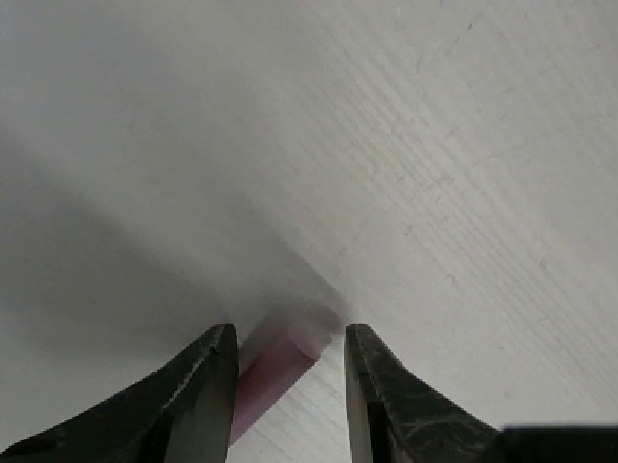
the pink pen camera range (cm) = 14
